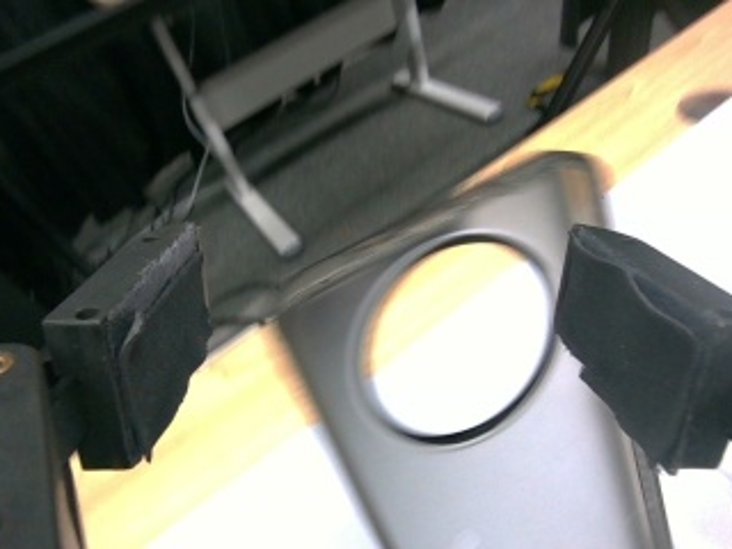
How much distance separates the camera from the spot at (527, 76)? No need to be exact. Reply in plain English. Answer: The distance from the camera to the spot at (527, 76) is 1.7 metres.
Not the pixel distance, the real one: how far is the spot at (476, 120) from the spot at (307, 170)? No need to be exact. Reply in plain English. Answer: The vector from the spot at (476, 120) to the spot at (307, 170) has a length of 0.6 metres.
At what distance from the camera does the spot at (307, 170) appear? No need to be exact. Reply in plain English. Answer: Measured from the camera, the spot at (307, 170) is 1.7 metres away.
